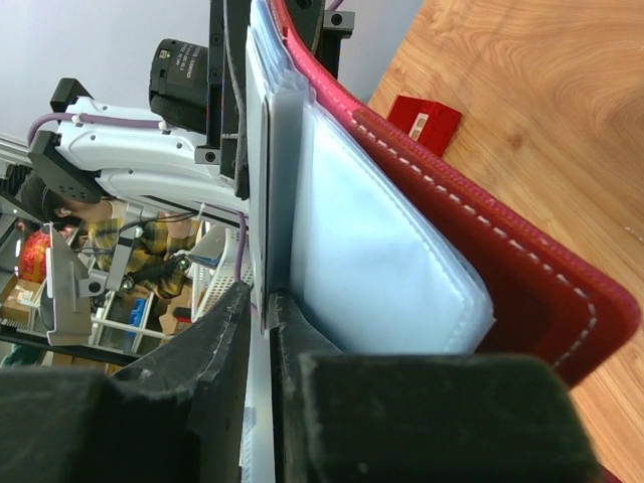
Question: What's the range from the camera to the surface at (566, 179)?
Answer: 31.2 cm

Question: Report the point-to-point distance between the surface at (579, 301) and the surface at (419, 122).
Answer: 42.3 cm

Question: Could you figure out which of the surface at (227, 298) and the surface at (514, 123) is farther away?
Answer: the surface at (514, 123)

